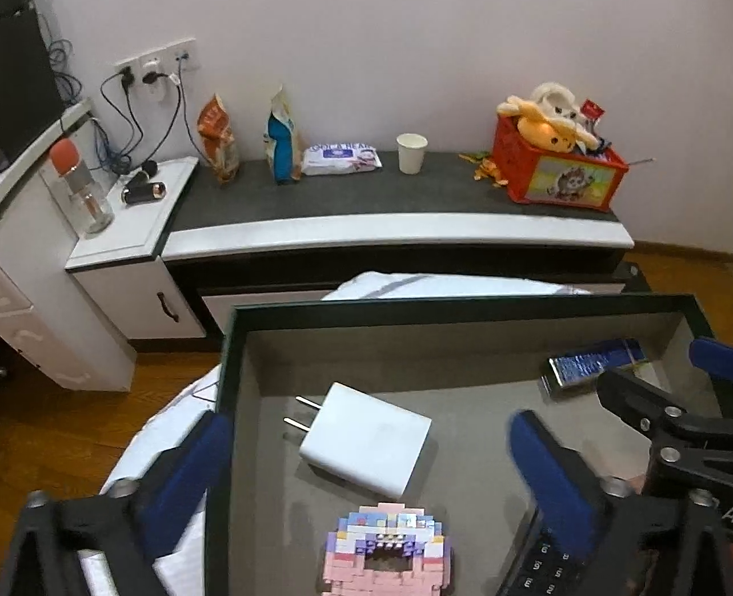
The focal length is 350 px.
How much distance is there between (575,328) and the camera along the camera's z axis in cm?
17.4

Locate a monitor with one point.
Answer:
(2, 98)

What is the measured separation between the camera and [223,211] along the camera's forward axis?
2.524 ft

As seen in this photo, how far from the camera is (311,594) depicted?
0.389 feet

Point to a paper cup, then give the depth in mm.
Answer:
(411, 153), 805 mm

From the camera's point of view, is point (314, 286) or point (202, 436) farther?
point (314, 286)

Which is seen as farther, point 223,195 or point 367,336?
point 223,195

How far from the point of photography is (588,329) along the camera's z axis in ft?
0.574

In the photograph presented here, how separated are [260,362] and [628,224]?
1594 millimetres

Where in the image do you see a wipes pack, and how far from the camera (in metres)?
(339, 158), 0.843 metres

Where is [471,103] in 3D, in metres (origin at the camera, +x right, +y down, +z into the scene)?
(0.284, -0.529, 0.824)

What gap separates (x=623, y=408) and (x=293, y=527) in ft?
0.511

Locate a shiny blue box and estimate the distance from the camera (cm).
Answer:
(592,362), 17.6 cm

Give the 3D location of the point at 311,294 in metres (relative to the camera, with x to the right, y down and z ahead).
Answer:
(-0.128, -0.008, 0.810)

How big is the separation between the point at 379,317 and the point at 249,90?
2.826 feet

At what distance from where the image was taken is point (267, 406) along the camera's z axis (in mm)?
176

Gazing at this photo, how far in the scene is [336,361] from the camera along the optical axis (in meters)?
0.180

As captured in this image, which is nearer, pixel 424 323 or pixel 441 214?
pixel 424 323

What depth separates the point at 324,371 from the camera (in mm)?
182

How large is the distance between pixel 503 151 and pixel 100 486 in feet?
4.924

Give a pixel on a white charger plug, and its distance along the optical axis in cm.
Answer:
[369,445], 14.4 cm

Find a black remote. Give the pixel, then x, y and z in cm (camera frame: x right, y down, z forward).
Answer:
(529,595), at (7.3, 13.1, 10.2)

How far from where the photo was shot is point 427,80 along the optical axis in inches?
30.46
